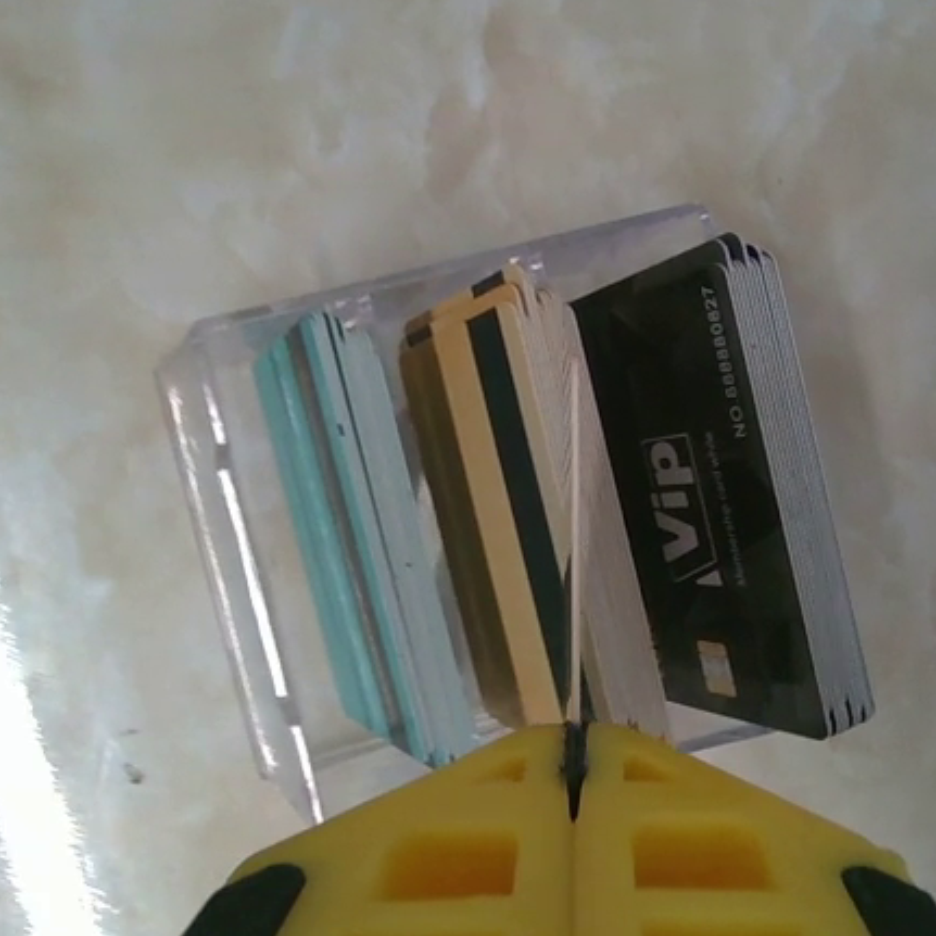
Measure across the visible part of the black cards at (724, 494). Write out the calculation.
Real size ≈ 8.9 cm
Endpoints: (668, 260), (781, 731)
Apparent size = sqrt((781 - 668)^2 + (731 - 260)^2) = 484 px
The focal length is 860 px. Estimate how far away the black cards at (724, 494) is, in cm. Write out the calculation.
Distance from the camera = focal length * real size / apparent size = 860 * 8.9 / 484 = 15.8 cm
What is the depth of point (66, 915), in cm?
19.7
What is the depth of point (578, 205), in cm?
22.1
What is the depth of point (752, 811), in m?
0.071
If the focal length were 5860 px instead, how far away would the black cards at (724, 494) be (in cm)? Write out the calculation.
Distance from the camera = focal length * real size / apparent size = 5860 * 8.9 / 484 = 107.8 cm
